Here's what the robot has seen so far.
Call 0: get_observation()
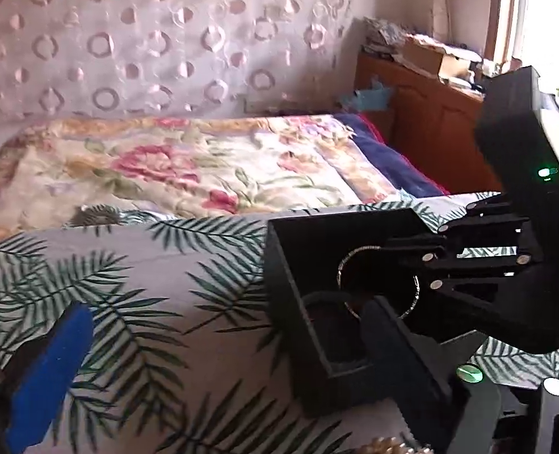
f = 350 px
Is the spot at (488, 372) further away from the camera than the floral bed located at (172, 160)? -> No.
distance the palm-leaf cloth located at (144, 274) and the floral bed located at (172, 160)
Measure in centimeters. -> 84.4 cm.
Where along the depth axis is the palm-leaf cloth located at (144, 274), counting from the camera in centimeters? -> 26.4 cm.
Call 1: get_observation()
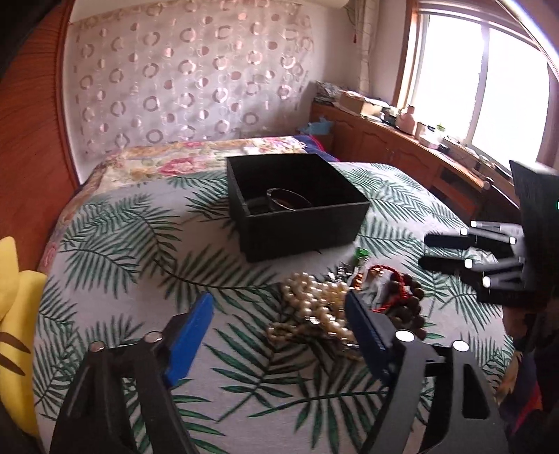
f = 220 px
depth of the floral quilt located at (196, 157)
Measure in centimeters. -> 107.0 cm.
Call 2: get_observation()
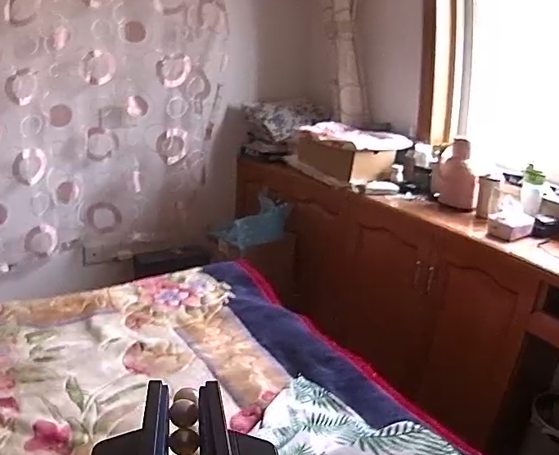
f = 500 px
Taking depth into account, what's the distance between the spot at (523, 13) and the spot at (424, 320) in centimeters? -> 123.7 cm.
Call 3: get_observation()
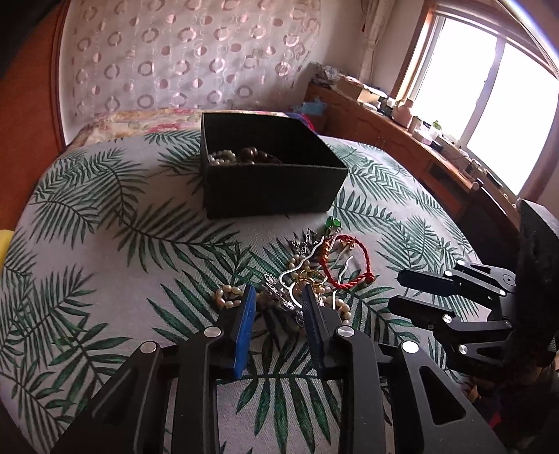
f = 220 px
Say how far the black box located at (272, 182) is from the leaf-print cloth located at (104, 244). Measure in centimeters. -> 15.3 cm.
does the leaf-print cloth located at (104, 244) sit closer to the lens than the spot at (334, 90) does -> Yes.
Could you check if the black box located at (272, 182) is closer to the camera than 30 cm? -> Yes.
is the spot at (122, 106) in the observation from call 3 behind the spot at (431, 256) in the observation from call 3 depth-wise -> Yes.
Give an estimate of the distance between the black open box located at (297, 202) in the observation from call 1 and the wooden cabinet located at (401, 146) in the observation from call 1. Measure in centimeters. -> 137.6 cm.
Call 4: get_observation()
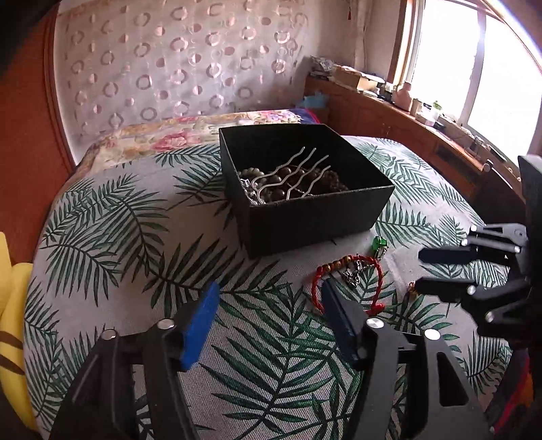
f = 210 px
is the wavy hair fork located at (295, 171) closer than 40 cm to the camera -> Yes.
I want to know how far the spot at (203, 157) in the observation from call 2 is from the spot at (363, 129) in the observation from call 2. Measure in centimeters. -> 72.0 cm.
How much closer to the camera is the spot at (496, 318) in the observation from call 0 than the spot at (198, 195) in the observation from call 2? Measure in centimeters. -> 212.8 cm.
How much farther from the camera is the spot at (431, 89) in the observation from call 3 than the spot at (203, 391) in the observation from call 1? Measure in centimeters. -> 105.4 cm.
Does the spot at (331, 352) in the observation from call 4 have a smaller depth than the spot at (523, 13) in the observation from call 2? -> Yes.
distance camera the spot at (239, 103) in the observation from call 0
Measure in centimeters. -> 202.0 cm.
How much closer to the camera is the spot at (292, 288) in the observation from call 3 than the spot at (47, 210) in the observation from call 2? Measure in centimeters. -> 175.3 cm.
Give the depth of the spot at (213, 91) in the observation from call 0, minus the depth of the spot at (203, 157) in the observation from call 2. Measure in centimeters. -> -31.2 cm.
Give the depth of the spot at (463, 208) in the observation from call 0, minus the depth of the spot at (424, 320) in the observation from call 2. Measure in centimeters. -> -117.7 cm.
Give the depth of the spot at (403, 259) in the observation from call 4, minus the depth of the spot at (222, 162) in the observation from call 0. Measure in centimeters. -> -89.5 cm.
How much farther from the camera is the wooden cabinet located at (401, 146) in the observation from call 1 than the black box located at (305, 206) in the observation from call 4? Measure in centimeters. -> 107.7 cm.
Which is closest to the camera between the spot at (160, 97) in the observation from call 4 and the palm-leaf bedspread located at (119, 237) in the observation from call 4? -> The palm-leaf bedspread located at (119, 237) in the observation from call 4.
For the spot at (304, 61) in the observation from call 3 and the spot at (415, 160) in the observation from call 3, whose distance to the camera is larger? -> The spot at (304, 61) in the observation from call 3.
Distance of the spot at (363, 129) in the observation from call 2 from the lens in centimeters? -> 214.7 cm.
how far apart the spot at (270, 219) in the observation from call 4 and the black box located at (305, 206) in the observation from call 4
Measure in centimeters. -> 2.4 cm.
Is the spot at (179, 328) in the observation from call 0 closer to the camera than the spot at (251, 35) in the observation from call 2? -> Yes.
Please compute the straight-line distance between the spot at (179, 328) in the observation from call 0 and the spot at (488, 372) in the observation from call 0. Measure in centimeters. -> 23.6 cm.
